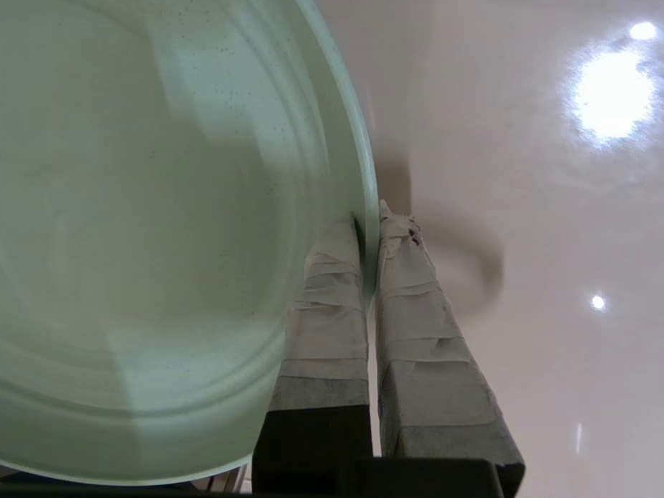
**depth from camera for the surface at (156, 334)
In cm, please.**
About 17.7 cm

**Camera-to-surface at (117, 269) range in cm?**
About 17.3 cm

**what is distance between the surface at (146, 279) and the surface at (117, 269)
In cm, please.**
About 1.2 cm

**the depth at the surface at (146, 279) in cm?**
About 17.4 cm

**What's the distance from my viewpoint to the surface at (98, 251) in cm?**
About 17.2 cm

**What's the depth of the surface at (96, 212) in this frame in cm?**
About 16.7 cm

